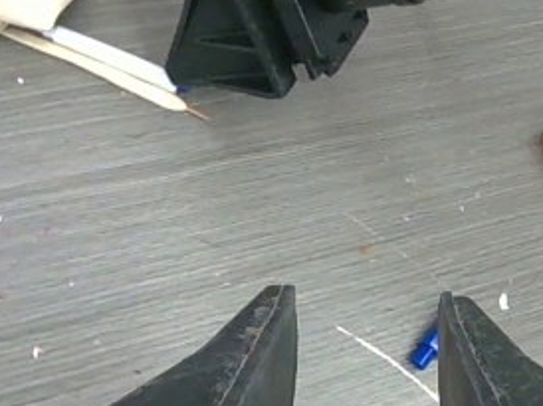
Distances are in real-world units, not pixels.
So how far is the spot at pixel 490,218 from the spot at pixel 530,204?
About 29 mm.
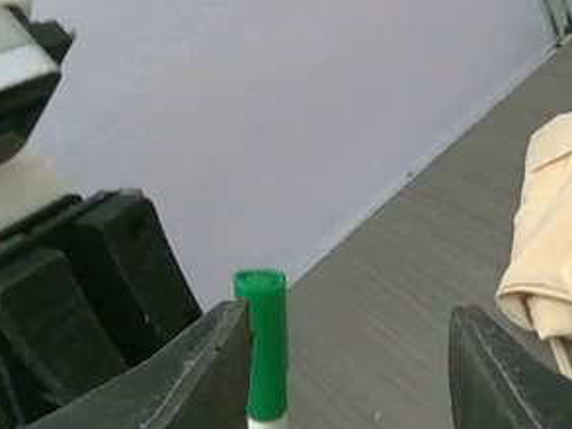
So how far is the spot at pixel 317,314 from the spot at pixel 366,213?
About 201 mm.
